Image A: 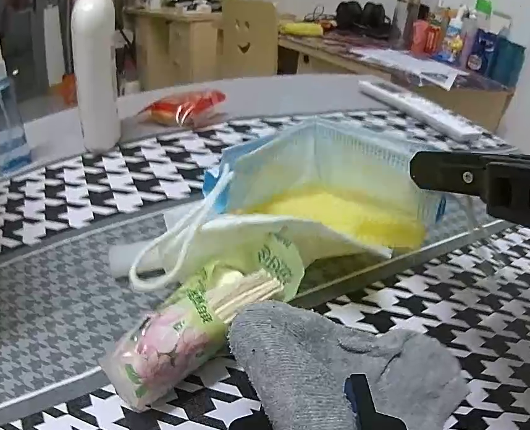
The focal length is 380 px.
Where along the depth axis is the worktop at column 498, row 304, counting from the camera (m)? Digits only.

0.191

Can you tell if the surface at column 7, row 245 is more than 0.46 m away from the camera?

nope

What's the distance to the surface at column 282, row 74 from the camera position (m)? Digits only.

1.146

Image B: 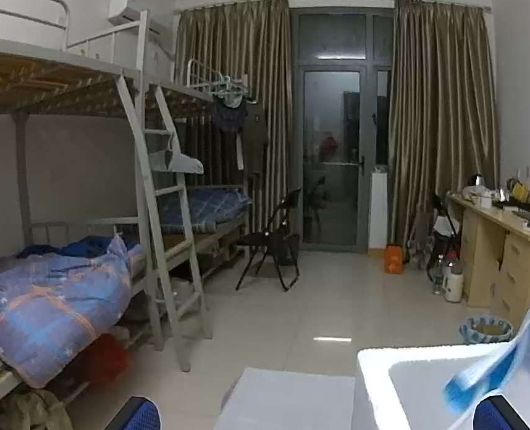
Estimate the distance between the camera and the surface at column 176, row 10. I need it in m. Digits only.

3.848

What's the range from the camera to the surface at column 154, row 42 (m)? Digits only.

3.542

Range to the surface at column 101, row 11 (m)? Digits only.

2.674

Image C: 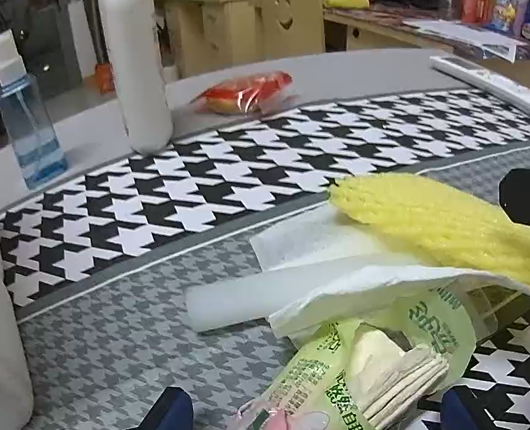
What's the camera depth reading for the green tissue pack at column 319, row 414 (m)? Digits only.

0.085

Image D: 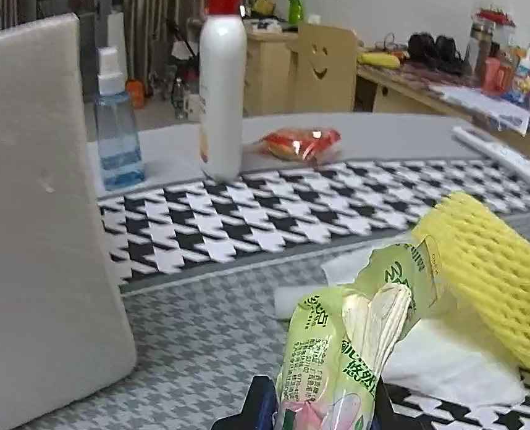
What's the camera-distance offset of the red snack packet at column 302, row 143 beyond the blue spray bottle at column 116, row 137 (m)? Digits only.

0.064

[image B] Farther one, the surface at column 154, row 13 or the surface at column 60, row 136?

surface at column 154, row 13

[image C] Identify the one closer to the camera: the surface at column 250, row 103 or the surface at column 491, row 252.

surface at column 491, row 252

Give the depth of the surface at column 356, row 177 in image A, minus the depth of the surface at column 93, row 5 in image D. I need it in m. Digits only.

-2.786

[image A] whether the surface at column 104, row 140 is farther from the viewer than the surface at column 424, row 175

yep

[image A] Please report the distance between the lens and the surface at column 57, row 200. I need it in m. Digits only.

0.260

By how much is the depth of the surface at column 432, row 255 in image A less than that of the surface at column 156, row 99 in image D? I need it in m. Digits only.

3.049

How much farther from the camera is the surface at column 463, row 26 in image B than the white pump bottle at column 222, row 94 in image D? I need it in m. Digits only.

2.875

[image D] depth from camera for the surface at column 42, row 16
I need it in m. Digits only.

2.818

